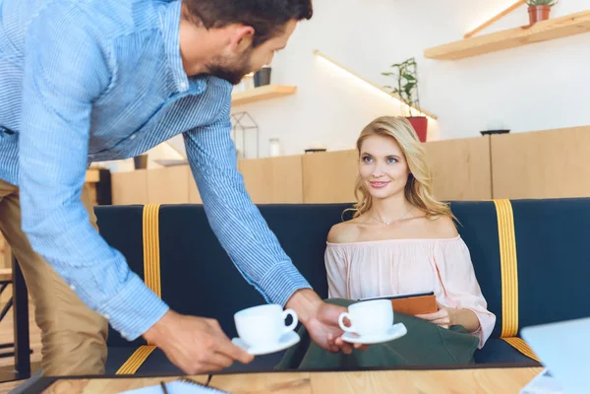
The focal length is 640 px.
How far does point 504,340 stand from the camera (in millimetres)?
2025

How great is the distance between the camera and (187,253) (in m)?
2.13

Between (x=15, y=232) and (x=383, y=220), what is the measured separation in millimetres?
1202

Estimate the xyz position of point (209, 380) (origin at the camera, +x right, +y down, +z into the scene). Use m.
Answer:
(-0.14, 0.31, 1.06)

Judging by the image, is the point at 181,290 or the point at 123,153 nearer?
the point at 123,153

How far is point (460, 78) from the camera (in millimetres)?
3713

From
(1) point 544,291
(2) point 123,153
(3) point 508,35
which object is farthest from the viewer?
(3) point 508,35

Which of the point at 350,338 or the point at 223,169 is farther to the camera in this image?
the point at 223,169

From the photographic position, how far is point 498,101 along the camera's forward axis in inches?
137

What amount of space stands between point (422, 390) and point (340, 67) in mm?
3840

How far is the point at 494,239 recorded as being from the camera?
207 cm

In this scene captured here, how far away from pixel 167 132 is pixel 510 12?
2547 millimetres

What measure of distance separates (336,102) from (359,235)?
269cm

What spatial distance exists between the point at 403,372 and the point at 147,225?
4.25 feet

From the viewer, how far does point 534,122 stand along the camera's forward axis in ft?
10.8

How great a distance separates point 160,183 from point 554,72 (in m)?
3.49

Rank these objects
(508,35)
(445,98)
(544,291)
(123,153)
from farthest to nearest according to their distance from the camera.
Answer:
(445,98)
(508,35)
(544,291)
(123,153)

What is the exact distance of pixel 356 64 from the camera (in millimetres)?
4527

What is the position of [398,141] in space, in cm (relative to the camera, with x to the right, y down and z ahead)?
(35, -19, 216)

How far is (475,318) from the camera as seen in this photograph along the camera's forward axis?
194 centimetres

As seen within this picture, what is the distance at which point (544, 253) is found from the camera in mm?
2053

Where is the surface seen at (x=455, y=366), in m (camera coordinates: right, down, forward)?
(0.27, 0.29, 1.08)

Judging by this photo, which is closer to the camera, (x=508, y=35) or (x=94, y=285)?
(x=94, y=285)
